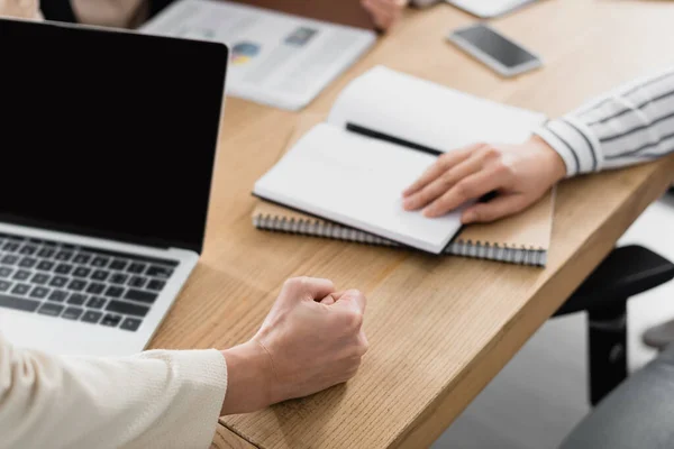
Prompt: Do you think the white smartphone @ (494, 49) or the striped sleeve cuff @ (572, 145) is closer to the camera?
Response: The striped sleeve cuff is nearer the lens.

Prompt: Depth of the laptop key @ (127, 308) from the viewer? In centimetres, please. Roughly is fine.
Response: It's roughly 103 cm from the lens.

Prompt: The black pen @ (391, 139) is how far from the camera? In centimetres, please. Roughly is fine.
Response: The camera is 120 cm from the black pen @ (391, 139).

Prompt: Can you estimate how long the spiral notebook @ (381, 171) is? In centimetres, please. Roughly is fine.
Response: Somewhere around 27 cm.

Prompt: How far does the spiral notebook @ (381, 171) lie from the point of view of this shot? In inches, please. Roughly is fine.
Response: I'd say 45 in.

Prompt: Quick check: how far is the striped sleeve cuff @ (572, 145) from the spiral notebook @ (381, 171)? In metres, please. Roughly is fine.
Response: Around 0.19 m.

